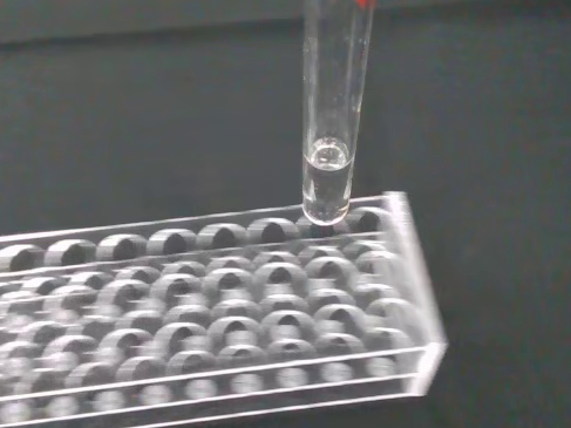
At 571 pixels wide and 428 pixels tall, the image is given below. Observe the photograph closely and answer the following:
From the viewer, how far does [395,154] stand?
1.500 ft

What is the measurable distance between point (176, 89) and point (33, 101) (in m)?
0.094

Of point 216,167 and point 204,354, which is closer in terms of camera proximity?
point 204,354

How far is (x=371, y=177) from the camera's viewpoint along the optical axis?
0.447 metres

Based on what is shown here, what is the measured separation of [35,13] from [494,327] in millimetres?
378

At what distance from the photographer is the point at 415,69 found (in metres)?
0.494

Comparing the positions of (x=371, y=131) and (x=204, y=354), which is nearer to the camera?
(x=204, y=354)

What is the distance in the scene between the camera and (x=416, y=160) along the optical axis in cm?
45.5

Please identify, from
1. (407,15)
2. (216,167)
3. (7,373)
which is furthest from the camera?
(407,15)

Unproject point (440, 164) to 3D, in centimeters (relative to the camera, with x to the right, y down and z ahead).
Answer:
(9.8, -3.1, 45.3)

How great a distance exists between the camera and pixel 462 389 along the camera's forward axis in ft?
1.237

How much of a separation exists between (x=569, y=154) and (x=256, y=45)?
0.724ft

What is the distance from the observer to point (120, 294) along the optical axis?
405 mm

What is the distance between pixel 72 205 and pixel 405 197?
203 millimetres

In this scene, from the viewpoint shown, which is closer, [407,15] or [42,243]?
[42,243]

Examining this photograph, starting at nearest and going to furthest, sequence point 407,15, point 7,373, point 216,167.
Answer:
point 7,373, point 216,167, point 407,15

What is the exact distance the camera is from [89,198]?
438 millimetres

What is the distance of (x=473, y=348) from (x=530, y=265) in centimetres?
6.5

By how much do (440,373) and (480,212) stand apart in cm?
10.7

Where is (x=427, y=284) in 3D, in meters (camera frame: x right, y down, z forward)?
(0.081, 0.040, 0.409)

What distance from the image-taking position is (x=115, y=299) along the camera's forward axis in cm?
40.3

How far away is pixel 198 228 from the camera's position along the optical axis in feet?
1.404

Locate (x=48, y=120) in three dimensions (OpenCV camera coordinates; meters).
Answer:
(-0.154, -0.061, 0.469)
